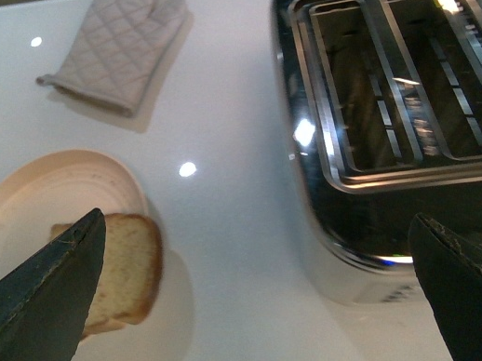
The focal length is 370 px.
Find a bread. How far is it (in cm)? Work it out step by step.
Pixel: (126, 295)
Edge pixels: (117, 328), (139, 215)
Size in pixels = √((139 - 117)² + (328 - 215)²) = 115 px
Actual size ≈ 9.8 cm
Depth = focal length × actual size / size in pixels = 370 × 9.8 / 115 = 31.5 cm
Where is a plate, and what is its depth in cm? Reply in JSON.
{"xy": [57, 188], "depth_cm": 43.9}
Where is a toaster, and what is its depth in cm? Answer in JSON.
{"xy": [400, 65], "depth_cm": 24.0}
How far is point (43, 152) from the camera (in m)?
0.487
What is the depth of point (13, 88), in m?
0.559
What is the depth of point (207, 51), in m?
0.536
